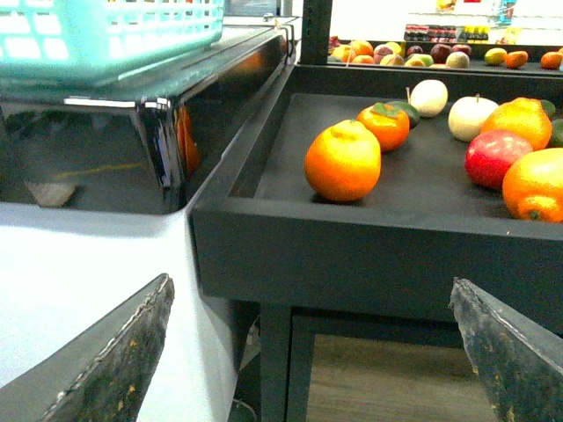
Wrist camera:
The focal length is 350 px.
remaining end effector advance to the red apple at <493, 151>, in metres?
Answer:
about 0.339 metres
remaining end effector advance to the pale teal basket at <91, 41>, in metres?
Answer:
about 0.141 metres
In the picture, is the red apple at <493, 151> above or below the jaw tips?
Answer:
above
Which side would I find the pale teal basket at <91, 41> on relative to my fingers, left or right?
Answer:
left
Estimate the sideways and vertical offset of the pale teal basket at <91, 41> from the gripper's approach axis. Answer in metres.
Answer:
left: 0.116 metres, up: 0.056 metres
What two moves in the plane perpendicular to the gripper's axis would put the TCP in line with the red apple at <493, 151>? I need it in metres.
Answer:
right: 0.259 metres, down: 0.081 metres
